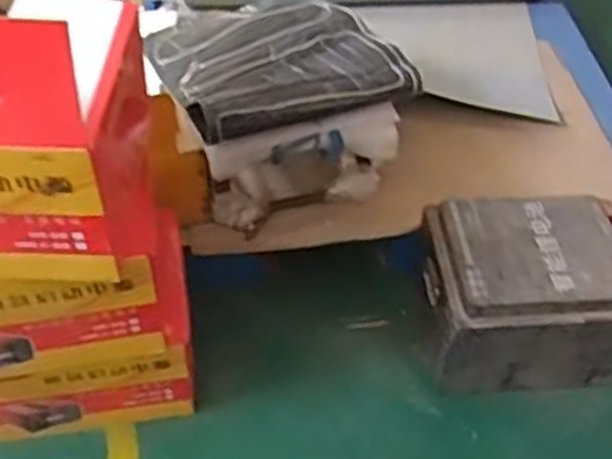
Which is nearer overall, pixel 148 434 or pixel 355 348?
pixel 148 434

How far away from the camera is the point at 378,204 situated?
1645 millimetres

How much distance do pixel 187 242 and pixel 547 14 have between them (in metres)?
1.078

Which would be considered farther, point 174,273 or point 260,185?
point 260,185

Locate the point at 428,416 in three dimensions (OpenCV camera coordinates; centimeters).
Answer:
(23.9, 36.2, 152.9)

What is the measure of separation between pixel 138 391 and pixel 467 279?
1.997ft

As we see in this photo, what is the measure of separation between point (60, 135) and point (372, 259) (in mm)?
910

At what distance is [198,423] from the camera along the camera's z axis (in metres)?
1.467

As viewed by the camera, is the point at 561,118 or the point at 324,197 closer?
the point at 324,197

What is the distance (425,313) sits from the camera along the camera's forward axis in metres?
1.621

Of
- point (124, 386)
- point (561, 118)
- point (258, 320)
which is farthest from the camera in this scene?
point (561, 118)

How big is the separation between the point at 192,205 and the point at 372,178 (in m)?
0.369

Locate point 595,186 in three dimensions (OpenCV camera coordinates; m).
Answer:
(0.628, -0.093, 1.700)

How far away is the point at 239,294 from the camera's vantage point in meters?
1.560

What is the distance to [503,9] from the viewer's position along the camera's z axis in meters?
1.982

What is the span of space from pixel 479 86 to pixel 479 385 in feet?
2.549

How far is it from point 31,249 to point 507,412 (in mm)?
948

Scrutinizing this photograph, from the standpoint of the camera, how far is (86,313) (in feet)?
3.839

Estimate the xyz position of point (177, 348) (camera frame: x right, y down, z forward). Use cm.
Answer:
(-21.5, 19.9, 132.8)

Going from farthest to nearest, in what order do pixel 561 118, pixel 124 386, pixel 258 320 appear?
pixel 561 118
pixel 258 320
pixel 124 386

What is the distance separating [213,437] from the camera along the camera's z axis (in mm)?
1456

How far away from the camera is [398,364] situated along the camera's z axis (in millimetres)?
1596

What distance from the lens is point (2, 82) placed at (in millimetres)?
841
